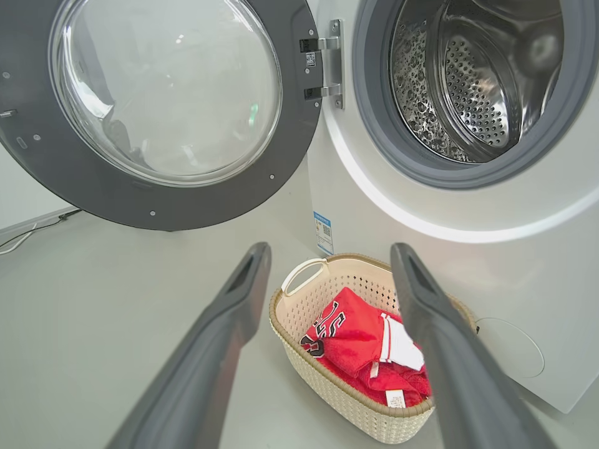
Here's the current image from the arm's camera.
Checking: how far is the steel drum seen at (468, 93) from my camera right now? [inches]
Roughly 23.7 inches.
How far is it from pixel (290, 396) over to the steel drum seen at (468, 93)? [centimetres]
Roughly 65.2 centimetres.
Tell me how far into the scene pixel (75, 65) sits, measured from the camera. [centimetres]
Roughly 36.7 centimetres.
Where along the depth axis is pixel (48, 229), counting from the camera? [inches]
Roughly 45.0 inches.
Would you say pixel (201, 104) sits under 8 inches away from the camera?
No.
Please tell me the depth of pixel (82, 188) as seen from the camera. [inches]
Roughly 16.5 inches.
